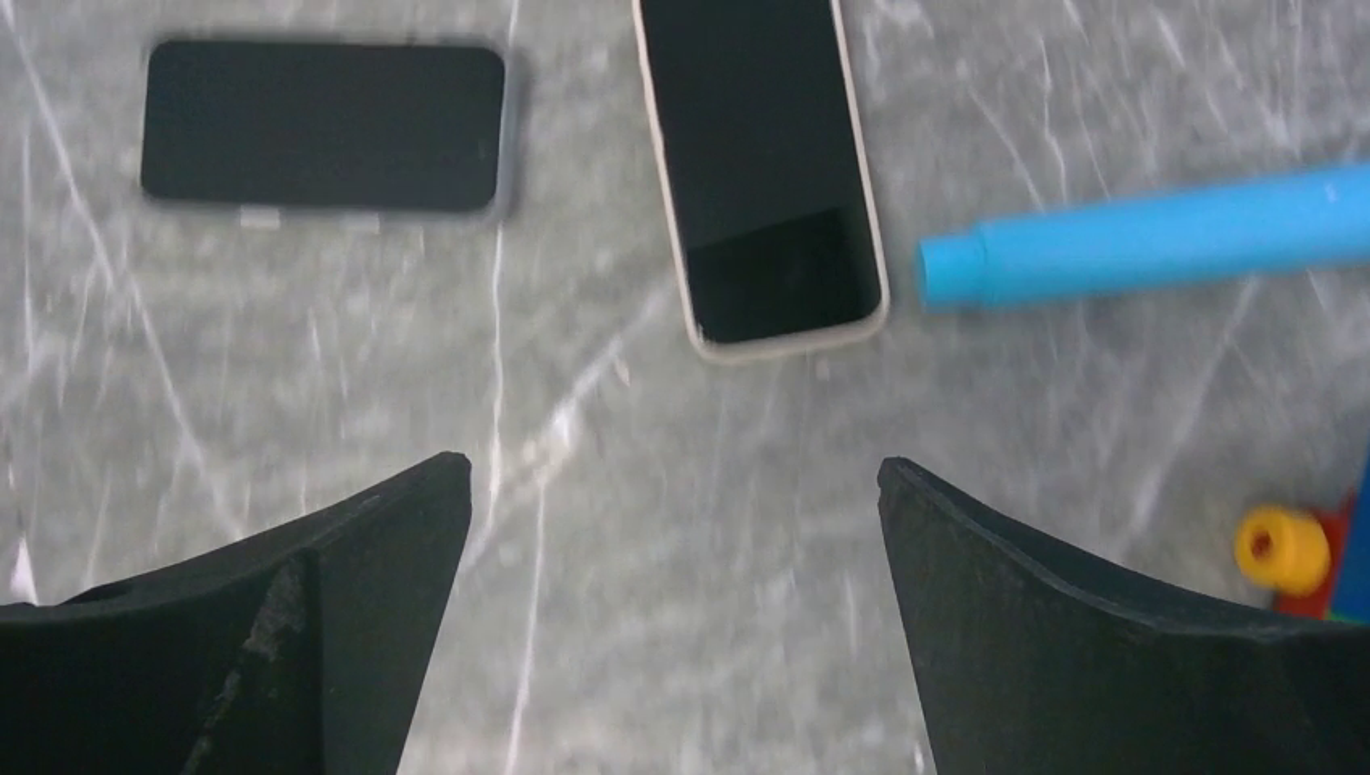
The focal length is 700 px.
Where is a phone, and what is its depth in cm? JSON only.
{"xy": [773, 225], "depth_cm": 26.0}
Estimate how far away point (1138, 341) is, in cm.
26.2
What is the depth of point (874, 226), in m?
0.26
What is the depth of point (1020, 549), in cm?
9.2
